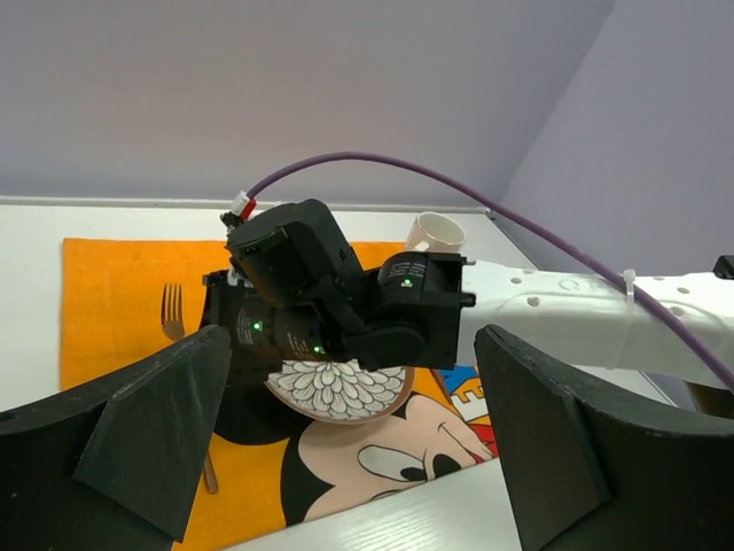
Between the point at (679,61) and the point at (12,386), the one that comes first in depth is the point at (12,386).
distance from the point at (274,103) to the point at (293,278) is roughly 485 mm
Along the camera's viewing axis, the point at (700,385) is 303 mm out.
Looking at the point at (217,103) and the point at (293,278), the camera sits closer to the point at (293,278).
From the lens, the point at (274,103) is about 688 mm away.
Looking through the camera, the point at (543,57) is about 843 mm away.
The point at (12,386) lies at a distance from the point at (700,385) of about 571 mm.
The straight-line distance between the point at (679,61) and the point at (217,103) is 756 mm.
